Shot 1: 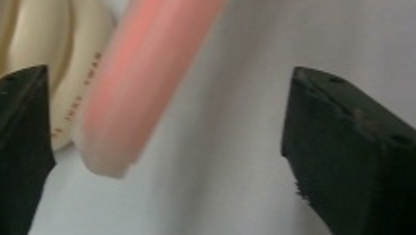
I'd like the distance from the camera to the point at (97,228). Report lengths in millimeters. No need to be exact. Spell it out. Two hundred two millimetres.
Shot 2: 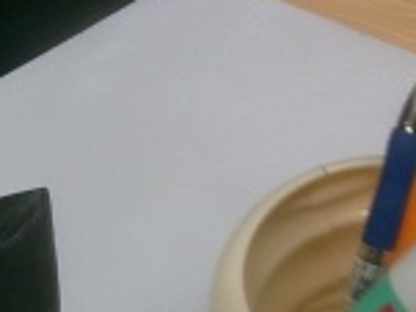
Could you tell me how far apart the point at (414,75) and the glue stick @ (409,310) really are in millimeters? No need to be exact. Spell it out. Two hundred fifty-five millimetres.
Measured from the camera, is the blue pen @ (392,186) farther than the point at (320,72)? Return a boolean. False
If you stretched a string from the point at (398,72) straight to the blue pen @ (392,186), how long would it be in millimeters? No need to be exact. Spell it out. Two hundred twenty-four millimetres.
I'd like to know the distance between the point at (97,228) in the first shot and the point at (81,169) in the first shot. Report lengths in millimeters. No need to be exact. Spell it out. Thirty-four millimetres.
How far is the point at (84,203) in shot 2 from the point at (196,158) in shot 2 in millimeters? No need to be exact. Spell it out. Seventy-one millimetres.
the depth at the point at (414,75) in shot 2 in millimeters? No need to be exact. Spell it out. Three hundred seventy-seven millimetres.
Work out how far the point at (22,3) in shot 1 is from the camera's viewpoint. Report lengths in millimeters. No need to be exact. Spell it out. One hundred seventy-four millimetres.
